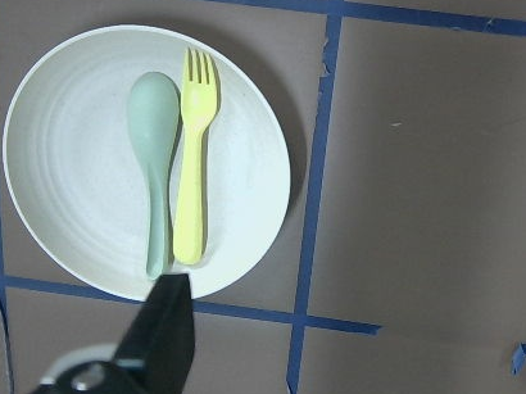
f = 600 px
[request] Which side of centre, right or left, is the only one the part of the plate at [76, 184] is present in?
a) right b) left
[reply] b
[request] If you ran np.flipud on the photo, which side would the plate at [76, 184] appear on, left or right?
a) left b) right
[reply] a
